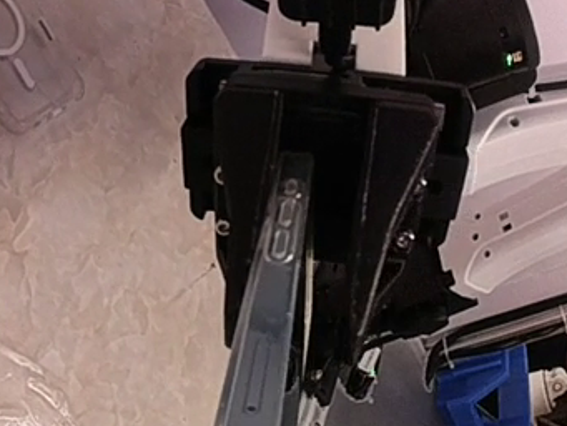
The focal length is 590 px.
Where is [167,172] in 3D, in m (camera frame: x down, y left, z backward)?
(-0.031, 0.088, -0.438)

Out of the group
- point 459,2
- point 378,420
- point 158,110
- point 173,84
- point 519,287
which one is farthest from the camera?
point 519,287

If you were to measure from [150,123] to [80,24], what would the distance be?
0.094 metres

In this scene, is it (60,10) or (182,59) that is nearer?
(60,10)

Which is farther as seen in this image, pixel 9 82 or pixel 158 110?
pixel 158 110

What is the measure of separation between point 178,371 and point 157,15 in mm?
314

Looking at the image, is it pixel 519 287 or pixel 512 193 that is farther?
pixel 519 287

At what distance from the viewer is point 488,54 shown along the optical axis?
0.255m

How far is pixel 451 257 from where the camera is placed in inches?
19.80

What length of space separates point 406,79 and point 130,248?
0.238 m

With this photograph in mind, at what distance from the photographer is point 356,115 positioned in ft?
0.595

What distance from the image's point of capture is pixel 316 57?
0.198m

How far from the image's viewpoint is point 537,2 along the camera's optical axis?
574 mm

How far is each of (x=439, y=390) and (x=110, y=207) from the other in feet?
1.973

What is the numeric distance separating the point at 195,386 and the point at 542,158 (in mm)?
270

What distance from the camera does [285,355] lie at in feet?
0.365

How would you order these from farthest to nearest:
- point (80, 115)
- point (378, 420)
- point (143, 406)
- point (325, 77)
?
point (378, 420) > point (80, 115) > point (143, 406) > point (325, 77)

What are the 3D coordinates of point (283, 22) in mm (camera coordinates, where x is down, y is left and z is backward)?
(-65, -1, -194)

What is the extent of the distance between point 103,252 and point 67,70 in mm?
128

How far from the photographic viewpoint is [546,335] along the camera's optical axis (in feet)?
2.462

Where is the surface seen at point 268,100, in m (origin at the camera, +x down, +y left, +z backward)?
(-0.034, 0.004, -0.177)

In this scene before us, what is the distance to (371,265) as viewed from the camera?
0.154 m

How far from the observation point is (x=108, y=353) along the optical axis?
32.8 cm
